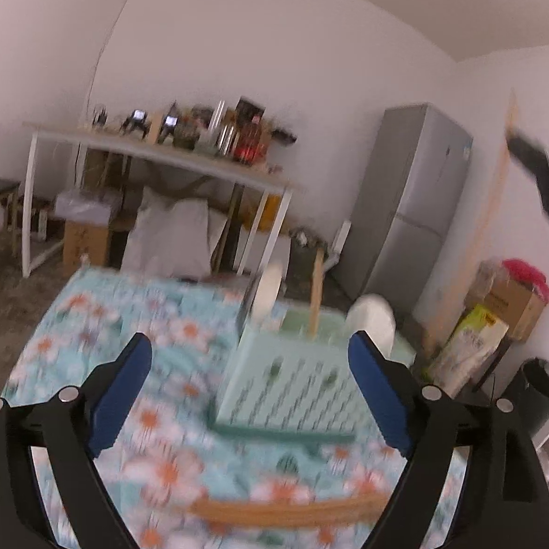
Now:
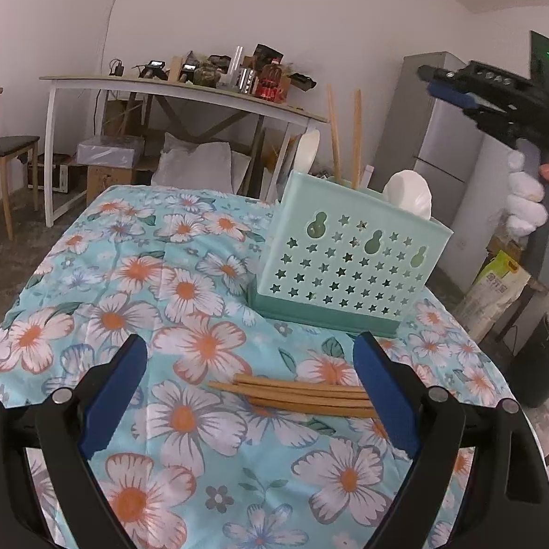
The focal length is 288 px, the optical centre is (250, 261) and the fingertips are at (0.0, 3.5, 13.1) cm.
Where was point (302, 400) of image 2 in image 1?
[253, 520]
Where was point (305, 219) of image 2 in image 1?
[262, 363]
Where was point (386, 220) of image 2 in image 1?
[343, 358]
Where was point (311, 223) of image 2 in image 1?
[268, 366]
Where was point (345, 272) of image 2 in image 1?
[301, 402]
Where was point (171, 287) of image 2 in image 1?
[136, 416]
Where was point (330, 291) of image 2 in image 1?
[286, 418]
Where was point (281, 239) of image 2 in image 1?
[239, 379]
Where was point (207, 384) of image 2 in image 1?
[170, 508]
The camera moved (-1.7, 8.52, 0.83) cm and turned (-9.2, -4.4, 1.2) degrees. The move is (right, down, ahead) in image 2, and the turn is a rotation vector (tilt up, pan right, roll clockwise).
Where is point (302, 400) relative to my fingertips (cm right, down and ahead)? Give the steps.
In image 1: (253, 520)
Lens distortion: too large to triangulate
Depth ~ 18.8 cm
Right of the camera ~ 3.7 cm
Down from the camera ~ 10.1 cm
From the fingertips = (right, down, depth) - fingertips = (3.7, 10.1, 18.8) - (0.0, 3.5, 13.1) = (3.7, 6.6, 5.7) cm
Between the fingers? no
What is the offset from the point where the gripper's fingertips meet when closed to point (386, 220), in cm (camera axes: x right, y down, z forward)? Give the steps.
In image 1: (343, 358)
Lens distortion: too large to triangulate
Depth ~ 23.5 cm
Right of the camera ~ 12.1 cm
Down from the camera ~ -3.7 cm
From the fingertips = (right, down, depth) - fingertips = (12.1, -3.7, 23.5) - (0.0, 3.5, 13.1) = (12.1, -7.2, 10.4) cm
Between the fingers? no
